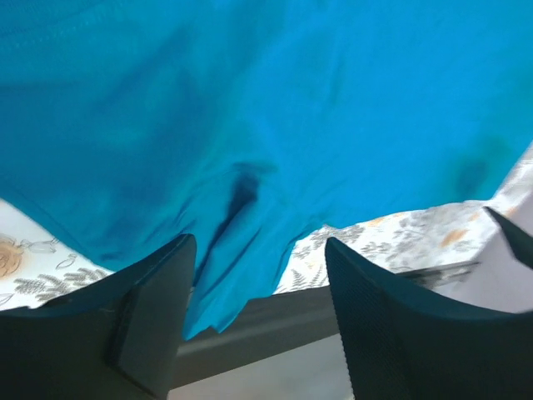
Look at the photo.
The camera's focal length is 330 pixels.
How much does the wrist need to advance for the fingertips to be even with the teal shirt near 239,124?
6.2 centimetres along the approach axis.
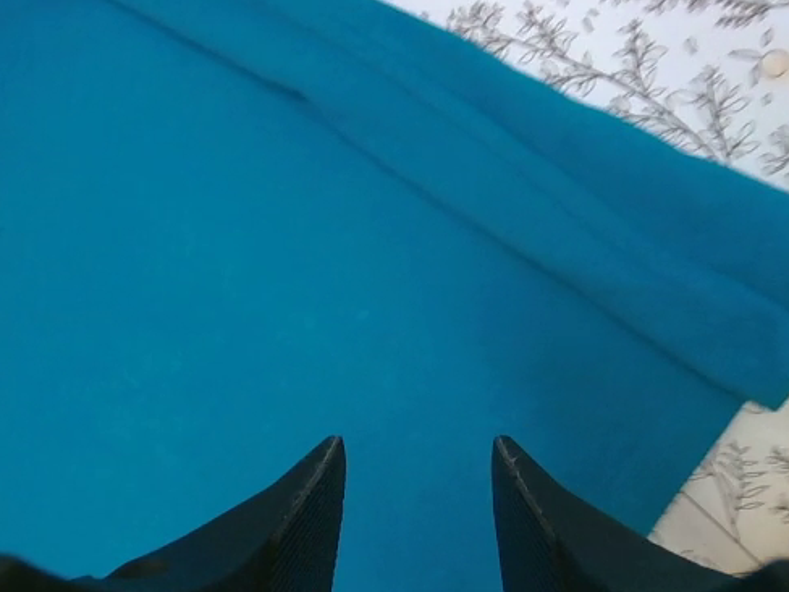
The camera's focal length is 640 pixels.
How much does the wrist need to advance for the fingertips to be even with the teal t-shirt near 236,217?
14.6 centimetres along the approach axis.
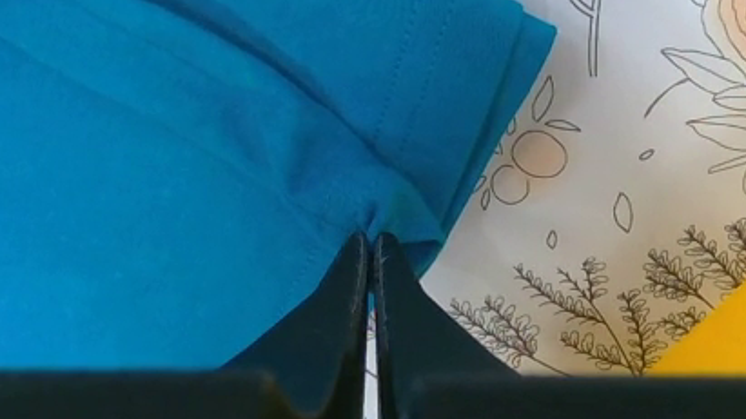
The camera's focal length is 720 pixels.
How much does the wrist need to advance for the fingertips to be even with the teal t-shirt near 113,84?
4.1 centimetres along the approach axis.
